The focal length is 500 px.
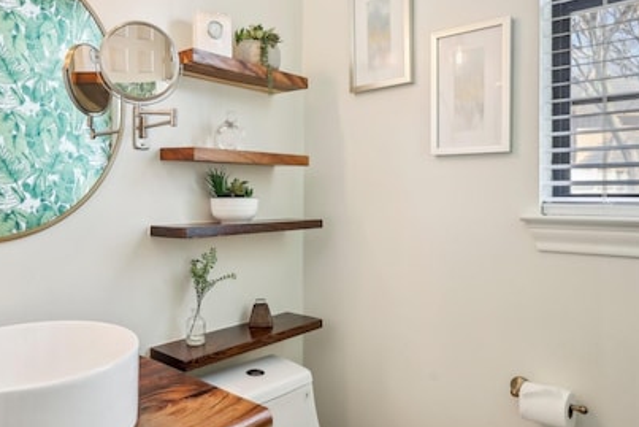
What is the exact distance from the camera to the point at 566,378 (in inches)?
55.2

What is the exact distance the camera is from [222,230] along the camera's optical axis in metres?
1.41

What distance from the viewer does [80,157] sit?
1.21 m

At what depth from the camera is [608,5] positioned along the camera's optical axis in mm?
1344

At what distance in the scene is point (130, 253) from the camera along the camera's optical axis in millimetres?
1337

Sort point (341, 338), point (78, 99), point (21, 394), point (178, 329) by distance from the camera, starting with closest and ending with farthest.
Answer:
point (21, 394) < point (78, 99) < point (178, 329) < point (341, 338)

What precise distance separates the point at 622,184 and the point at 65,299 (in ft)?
4.67

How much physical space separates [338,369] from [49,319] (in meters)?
1.05

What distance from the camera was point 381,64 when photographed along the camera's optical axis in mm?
1676

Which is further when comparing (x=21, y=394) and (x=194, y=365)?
(x=194, y=365)

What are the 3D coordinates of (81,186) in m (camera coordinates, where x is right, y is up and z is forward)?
(-0.61, 0.07, 1.21)

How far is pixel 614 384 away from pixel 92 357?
126 cm

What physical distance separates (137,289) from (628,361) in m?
1.27

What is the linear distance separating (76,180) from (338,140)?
929mm

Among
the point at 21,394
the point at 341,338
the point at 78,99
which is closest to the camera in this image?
the point at 21,394

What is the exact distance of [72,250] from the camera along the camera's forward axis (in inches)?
47.4

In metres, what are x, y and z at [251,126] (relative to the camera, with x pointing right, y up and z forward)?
(-0.24, 0.30, 1.69)

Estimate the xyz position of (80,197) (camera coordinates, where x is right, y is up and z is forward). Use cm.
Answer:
(-61, 4, 121)

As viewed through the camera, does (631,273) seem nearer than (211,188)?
Yes

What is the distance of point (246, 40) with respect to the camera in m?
1.57

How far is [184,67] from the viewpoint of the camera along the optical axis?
4.62ft

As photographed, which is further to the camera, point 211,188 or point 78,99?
point 211,188

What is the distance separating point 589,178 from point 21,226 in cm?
144
